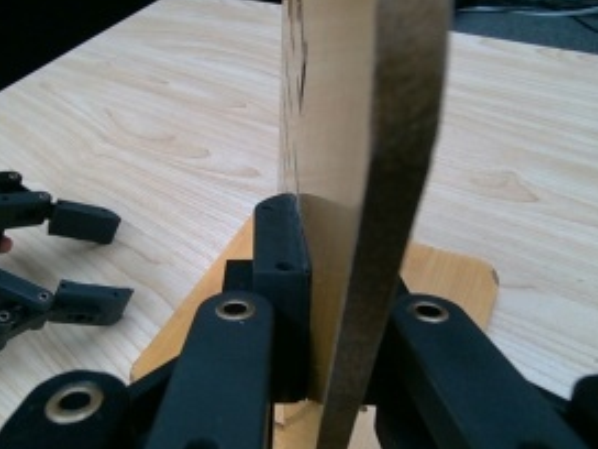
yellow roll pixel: not in this picture
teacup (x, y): can't see any teacup
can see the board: Y
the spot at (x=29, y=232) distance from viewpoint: 32 centimeters
